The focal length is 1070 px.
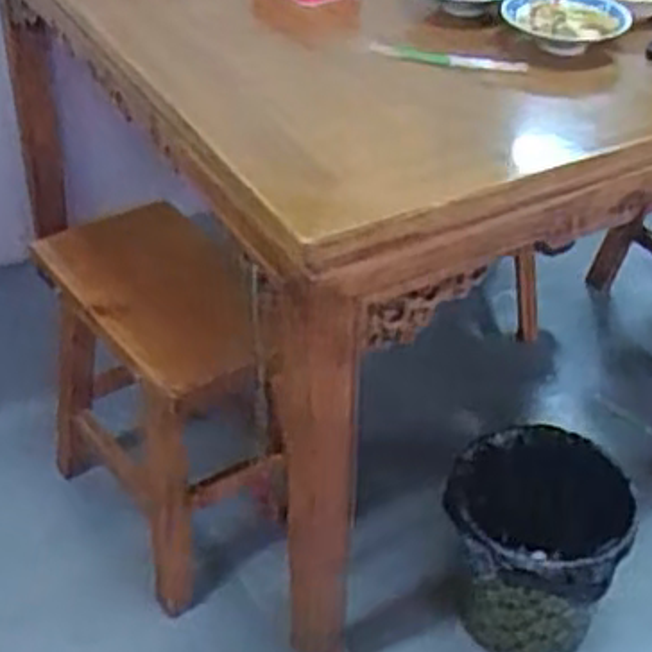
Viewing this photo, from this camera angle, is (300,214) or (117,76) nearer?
(300,214)

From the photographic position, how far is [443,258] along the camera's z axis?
116.8cm

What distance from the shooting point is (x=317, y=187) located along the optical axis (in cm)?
110.8

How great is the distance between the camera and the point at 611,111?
1.26 meters

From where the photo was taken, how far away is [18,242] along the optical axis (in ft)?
6.66

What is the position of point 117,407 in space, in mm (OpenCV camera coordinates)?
(-317, 123, 1649)

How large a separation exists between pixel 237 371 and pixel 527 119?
46.9 cm

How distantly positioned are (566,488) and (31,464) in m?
0.83

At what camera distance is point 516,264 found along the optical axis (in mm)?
2012

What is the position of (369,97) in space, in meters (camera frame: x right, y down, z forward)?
(0.055, -0.287, 1.332)

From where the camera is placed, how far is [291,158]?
3.835 feet

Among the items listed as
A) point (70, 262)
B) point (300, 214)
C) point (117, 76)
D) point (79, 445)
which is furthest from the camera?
point (79, 445)

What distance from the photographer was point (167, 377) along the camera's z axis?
1375 millimetres

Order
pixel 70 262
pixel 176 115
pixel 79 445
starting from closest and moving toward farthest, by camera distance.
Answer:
pixel 176 115, pixel 70 262, pixel 79 445

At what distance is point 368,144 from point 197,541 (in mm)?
678

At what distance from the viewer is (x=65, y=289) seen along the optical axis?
146.7 cm

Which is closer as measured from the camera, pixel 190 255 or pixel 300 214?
pixel 300 214

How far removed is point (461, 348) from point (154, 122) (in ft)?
3.13

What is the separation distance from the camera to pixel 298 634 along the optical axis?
4.881ft

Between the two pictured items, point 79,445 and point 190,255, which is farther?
point 79,445

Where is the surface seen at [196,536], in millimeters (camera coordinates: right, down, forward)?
(-189, 306, 1591)

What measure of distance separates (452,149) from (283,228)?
10.46 inches

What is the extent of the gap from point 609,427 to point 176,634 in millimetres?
892
